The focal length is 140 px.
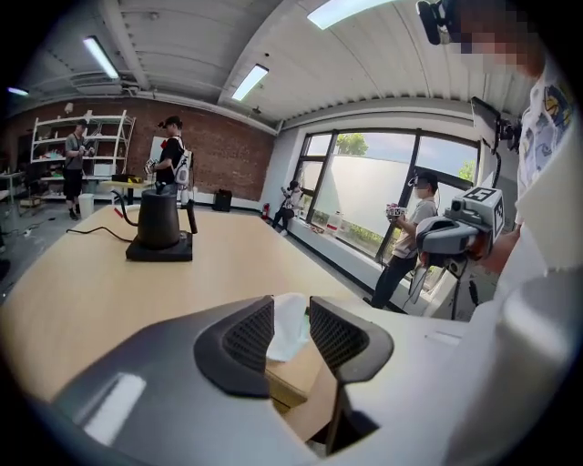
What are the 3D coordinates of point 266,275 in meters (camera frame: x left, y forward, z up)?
(0.075, 0.412, -0.137)

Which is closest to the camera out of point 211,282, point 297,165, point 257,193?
point 211,282

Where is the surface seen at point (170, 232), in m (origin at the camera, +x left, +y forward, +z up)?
(0.347, 0.324, -0.003)

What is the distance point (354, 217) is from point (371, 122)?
1763 mm

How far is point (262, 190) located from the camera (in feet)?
14.12

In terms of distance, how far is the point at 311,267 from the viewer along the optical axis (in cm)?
53.5

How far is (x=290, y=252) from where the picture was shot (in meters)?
0.61

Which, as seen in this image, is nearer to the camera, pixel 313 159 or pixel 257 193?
pixel 313 159

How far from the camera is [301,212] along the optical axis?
3391 mm

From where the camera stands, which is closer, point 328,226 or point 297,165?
point 328,226

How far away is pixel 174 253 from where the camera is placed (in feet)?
1.05

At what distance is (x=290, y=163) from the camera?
3356mm

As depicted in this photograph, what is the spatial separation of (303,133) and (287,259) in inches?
149.79

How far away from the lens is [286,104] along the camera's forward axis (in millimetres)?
2443

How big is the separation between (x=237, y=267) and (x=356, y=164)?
8.995 feet

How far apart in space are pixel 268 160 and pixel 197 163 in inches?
81.36

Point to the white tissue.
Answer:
[290, 326]

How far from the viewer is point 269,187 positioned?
4.02m
